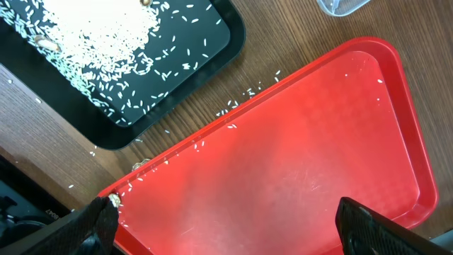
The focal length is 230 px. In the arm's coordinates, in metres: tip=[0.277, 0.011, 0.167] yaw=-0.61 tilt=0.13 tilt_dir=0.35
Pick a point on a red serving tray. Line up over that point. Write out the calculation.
Red serving tray: pixel (249, 185)
Spot straight below the gripper: (214, 104)
Gap right in the image ≈ 0.046 m
Gap up in the image ≈ -0.109 m
Image right, in the arm's axes = (cos(yaw), sin(yaw)) = (cos(-0.61), sin(-0.61)) = (0.820, -0.573)
Image up, in the arm's axes = (-sin(yaw), cos(yaw)) = (0.573, 0.820)
Move = gap right × image right + gap up × image up = 0.046 × (0.820, -0.573) + (-0.109) × (0.573, 0.820) = (-0.025, -0.116) m
Target = tip + move = (0.277, 0.011) + (-0.025, -0.116) = (0.252, -0.105) m
Length of the move = √((-0.025)² + (-0.116)²) = 0.119 m
Already lined up (within 0.02 m)? 0.119 ≥ 0.02, so no
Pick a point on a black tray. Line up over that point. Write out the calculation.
Black tray: pixel (21, 59)
Spot straight below the gripper: (214, 104)
Gap right in the image ≈ -0.182 m
Gap up in the image ≈ 0.050 m
Image right, in the arm's axes = (cos(yaw), sin(yaw)) = (cos(-0.61), sin(-0.61)) = (0.820, -0.573)
Image up, in the arm's axes = (-sin(yaw), cos(yaw)) = (0.573, 0.820)
Move = gap right × image right + gap up × image up = -0.182 × (0.820, -0.573) + 0.050 × (0.573, 0.820) = (-0.121, 0.145) m
Target = tip + move = (0.277, 0.011) + (-0.121, 0.145) = (0.156, 0.156) m
Length of the move = √((-0.121)² + 0.145²) = 0.189 m
Already lined up (within 0.02 m)? 0.189 ≥ 0.02, so no
